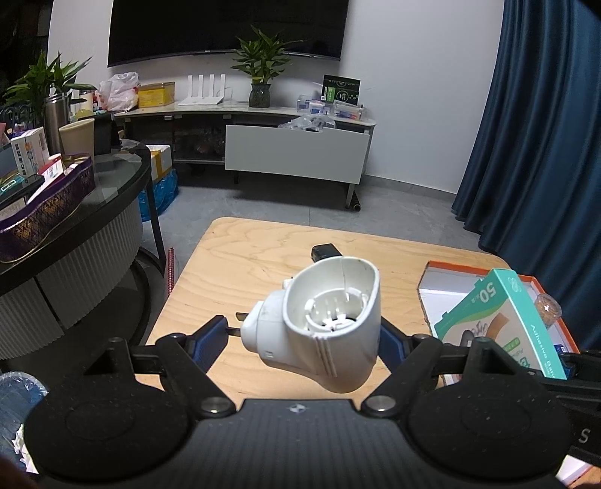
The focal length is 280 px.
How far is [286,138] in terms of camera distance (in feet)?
3.000

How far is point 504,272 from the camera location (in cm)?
17.3

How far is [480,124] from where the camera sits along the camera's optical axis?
1.042 metres

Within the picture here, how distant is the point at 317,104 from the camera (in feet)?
3.267

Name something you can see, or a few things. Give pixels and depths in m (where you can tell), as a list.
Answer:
- wooden table [233, 271]: 0.309 m
- cluttered purple basket [49, 211]
- dark round table [113, 196]: 0.321 m

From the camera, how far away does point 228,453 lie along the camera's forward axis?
0.043 meters

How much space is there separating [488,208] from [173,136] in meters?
1.445

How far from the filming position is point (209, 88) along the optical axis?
106.6 centimetres

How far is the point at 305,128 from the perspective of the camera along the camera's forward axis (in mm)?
906

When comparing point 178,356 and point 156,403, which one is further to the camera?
point 178,356

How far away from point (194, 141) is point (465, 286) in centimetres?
111.0

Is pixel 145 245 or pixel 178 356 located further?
pixel 145 245

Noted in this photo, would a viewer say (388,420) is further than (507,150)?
No

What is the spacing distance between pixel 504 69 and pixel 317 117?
95.2cm

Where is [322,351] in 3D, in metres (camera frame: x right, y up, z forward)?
(0.008, -0.035, 0.103)

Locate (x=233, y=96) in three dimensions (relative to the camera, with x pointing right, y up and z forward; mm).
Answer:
(-306, 752, 1113)

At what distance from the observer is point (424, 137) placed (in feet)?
4.024

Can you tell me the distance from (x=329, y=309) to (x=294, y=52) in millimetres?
1241
